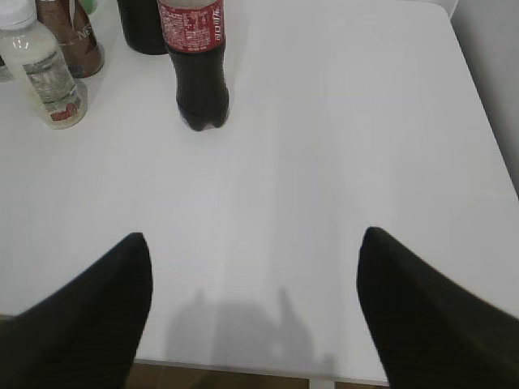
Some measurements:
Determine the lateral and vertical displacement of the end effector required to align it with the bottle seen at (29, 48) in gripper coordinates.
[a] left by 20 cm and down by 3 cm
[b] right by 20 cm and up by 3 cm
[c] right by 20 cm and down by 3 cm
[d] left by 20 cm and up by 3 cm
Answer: d
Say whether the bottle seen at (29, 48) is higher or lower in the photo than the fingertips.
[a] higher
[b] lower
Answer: a
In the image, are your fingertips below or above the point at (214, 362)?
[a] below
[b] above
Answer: b
